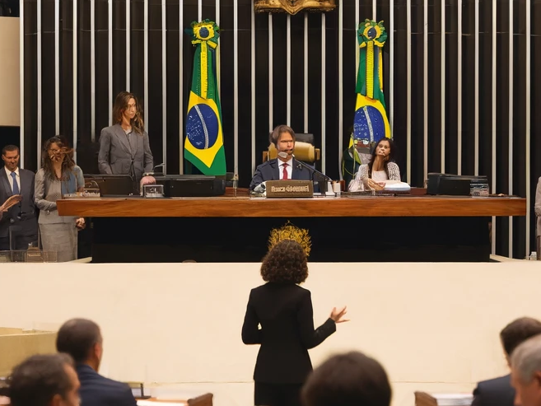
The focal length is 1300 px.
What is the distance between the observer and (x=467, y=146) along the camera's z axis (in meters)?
14.1

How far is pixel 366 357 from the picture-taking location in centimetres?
281

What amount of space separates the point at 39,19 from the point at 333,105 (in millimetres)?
3270

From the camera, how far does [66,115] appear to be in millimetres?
13963

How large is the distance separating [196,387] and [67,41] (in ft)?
22.1

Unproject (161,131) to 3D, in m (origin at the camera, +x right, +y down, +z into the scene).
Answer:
(-1.16, -0.76, 13.89)

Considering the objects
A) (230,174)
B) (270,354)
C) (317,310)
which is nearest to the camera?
(270,354)

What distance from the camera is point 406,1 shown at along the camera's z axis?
1401 cm

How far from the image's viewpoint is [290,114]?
14.0 metres

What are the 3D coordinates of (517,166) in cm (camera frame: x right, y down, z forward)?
(267, -39, 1405)

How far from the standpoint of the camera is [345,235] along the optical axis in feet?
30.7

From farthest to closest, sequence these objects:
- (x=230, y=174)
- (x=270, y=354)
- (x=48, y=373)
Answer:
(x=230, y=174), (x=270, y=354), (x=48, y=373)

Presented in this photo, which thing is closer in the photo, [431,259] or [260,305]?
[260,305]

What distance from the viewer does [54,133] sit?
1387 centimetres

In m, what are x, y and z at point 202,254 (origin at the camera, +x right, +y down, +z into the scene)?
(-0.48, 0.37, 9.35)

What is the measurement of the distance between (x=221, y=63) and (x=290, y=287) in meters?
7.91

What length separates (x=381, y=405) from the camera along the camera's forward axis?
2688mm

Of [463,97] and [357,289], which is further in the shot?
[463,97]

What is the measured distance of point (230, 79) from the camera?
46.0 feet

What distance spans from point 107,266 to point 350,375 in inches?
250

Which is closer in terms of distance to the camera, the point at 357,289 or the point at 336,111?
the point at 357,289

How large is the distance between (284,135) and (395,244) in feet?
3.83

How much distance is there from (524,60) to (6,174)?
19.3ft
